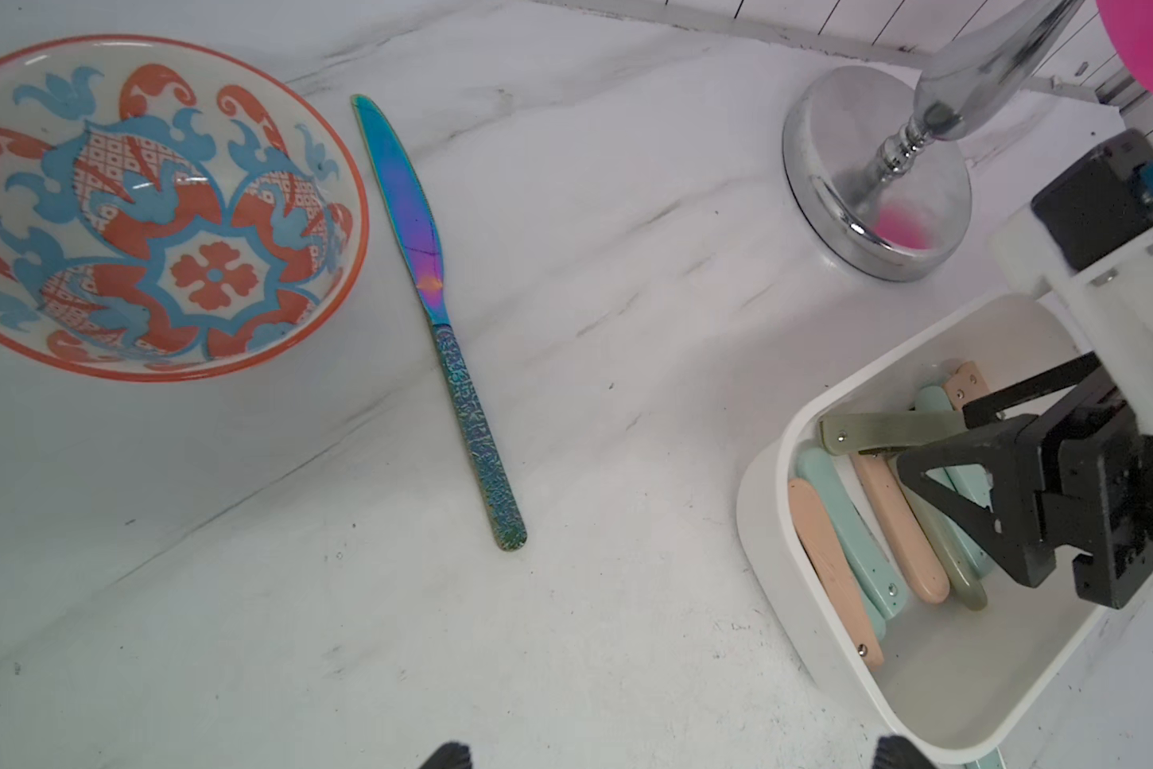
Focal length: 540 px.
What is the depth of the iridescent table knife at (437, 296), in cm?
25.2
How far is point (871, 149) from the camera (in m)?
0.358
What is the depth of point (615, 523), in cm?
26.4
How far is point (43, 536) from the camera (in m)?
0.191
